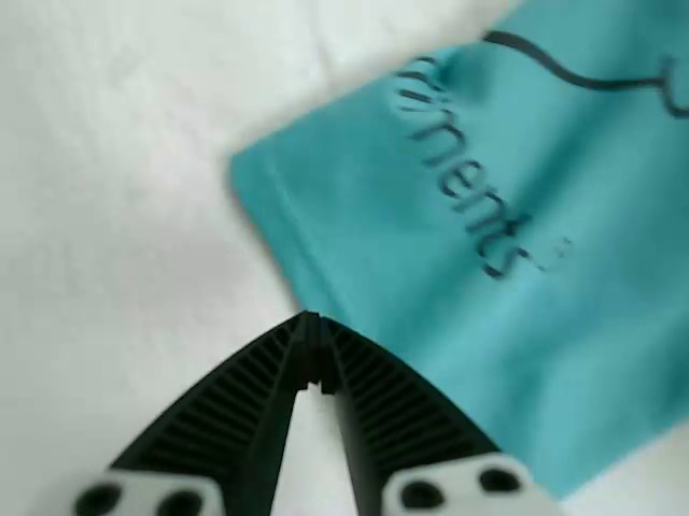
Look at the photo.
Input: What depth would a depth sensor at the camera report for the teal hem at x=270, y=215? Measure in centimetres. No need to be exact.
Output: Close to 17 centimeters.
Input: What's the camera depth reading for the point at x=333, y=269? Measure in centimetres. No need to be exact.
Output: Maybe 17 centimeters.
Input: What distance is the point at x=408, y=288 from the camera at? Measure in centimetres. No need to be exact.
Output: Close to 17 centimeters.
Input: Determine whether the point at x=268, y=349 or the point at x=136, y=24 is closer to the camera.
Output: The nearer one is the point at x=268, y=349.
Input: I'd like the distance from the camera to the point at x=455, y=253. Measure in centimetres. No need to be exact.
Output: Maybe 16 centimeters.
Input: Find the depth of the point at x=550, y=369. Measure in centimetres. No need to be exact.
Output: Roughly 17 centimeters.
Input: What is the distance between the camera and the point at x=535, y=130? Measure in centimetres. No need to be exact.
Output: 15 centimeters from the camera.
